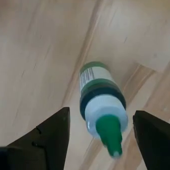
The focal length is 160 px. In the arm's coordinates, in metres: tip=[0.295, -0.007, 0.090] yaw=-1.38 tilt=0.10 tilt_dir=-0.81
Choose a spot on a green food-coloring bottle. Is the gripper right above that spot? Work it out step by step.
Green food-coloring bottle: pixel (99, 97)
Going straight down, the gripper lands at: (103, 115)
Gap right in the image ≈ -0.003 m
Gap up in the image ≈ 0.012 m
Image right, in the arm's axes = (cos(yaw), sin(yaw)) = (cos(-1.38), sin(-1.38)) = (0.190, -0.982)
Image up, in the arm's axes = (-sin(yaw), cos(yaw)) = (0.982, 0.190)
Move = gap right · image right + gap up · image up = -0.003 · (0.190, -0.982) + 0.012 · (0.982, 0.190) = (0.011, 0.005) m
Goal = tip + move = (0.295, -0.007) + (0.011, 0.005) = (0.306, -0.002) m
Distance to move = √(0.011² + 0.005²) = 0.012 m
Lined up (within 0.02 m)? 0.012 < 0.02, so yes
